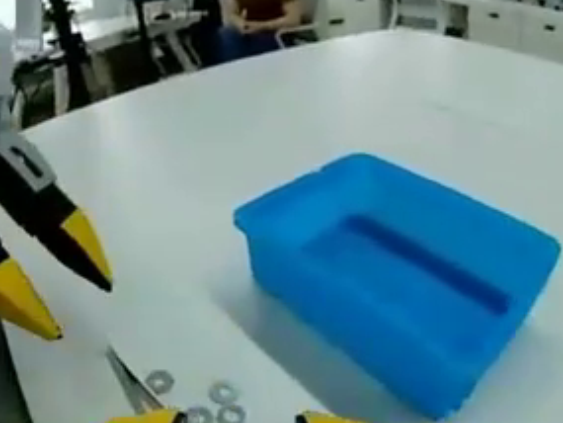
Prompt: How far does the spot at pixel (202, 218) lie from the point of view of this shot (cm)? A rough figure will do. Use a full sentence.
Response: The estimated depth of the spot at pixel (202, 218) from the camera is 35 centimeters.

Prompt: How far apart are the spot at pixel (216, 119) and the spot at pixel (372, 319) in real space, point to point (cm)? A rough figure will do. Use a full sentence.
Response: Taking depth into account, the spot at pixel (216, 119) and the spot at pixel (372, 319) are 42 centimeters apart.

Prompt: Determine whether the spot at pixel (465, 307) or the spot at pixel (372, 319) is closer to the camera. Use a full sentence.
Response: Between the spot at pixel (372, 319) and the spot at pixel (465, 307), the nearer to the camera turns out to be the spot at pixel (372, 319).

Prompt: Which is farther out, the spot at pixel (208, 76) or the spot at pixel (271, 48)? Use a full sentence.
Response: Of the spot at pixel (208, 76) and the spot at pixel (271, 48), the one sitting further away is the spot at pixel (271, 48).

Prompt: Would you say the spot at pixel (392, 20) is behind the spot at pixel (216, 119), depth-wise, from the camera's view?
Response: Yes.

